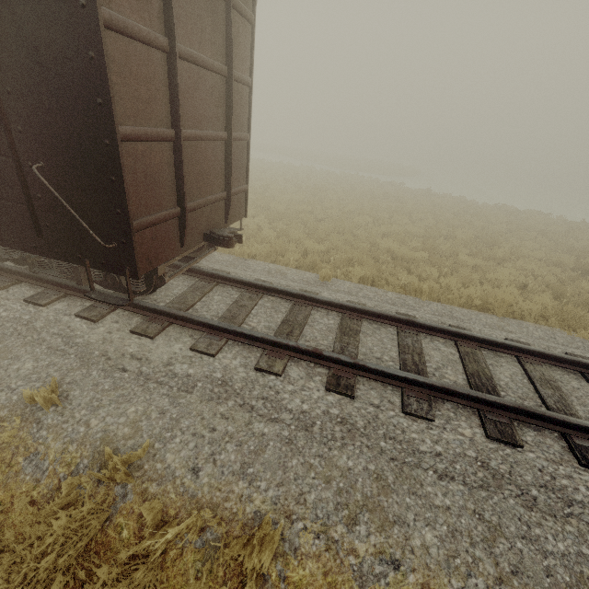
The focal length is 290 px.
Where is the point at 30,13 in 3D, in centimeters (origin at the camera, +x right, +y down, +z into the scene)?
(-224, -239, 250)

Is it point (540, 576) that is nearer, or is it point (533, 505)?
point (540, 576)

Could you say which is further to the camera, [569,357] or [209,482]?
[569,357]

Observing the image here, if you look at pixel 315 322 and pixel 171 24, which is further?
pixel 315 322

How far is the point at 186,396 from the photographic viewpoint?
12.2 ft

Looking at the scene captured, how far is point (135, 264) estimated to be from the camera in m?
3.45

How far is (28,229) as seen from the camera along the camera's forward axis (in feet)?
11.9

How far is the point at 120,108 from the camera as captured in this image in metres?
2.83

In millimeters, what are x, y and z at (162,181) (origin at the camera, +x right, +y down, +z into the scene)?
(-1631, -1392, 3637)

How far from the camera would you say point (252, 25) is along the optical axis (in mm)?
4859

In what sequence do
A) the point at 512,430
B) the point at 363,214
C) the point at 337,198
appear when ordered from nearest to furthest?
the point at 512,430, the point at 363,214, the point at 337,198

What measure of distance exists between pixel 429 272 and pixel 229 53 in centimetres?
722

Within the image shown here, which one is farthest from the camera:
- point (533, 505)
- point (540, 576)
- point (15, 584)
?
point (533, 505)

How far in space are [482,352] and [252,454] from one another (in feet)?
13.4

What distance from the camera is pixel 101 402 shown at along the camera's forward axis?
3488 mm

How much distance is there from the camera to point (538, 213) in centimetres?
2102

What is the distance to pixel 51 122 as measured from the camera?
2910mm

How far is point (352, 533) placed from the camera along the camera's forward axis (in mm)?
2680

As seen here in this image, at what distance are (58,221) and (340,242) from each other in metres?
7.65

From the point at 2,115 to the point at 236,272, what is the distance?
4.17 metres

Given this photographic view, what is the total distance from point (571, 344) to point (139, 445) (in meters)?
7.73

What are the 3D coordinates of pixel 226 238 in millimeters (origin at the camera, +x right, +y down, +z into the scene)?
(-1091, -898, 4750)

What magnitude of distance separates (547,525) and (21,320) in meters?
7.00
